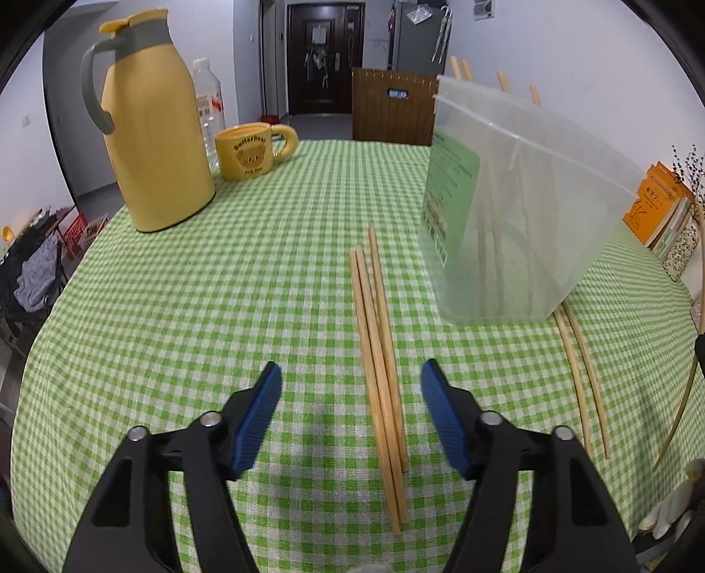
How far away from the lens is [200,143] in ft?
0.936

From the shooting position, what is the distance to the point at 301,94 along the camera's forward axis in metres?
3.457

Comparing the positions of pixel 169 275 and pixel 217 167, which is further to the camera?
pixel 217 167

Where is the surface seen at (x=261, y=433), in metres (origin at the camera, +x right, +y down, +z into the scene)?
(-0.030, 0.046, 0.081)

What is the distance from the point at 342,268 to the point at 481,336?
0.142 m

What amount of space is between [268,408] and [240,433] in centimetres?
2.4

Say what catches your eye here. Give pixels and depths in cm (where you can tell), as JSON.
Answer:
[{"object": "yellow thermos jug", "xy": [149, 128], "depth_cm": 20.0}, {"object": "water bottle", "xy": [210, 105]}, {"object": "clear plastic container", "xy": [520, 206]}, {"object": "yellow bear mug", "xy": [248, 149], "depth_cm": 35.3}]

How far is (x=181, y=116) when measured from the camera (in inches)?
8.94

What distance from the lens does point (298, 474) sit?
0.139 m

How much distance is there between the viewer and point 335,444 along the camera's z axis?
0.154m

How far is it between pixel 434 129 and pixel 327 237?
15.7 cm

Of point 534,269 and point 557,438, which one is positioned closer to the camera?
point 557,438

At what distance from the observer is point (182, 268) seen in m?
0.251

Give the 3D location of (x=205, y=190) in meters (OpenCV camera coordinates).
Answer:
(-0.204, -0.152, 0.323)

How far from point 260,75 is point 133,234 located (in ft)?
10.665

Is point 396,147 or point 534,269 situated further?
point 396,147

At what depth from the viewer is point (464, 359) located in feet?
0.646

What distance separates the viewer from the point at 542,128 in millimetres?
87
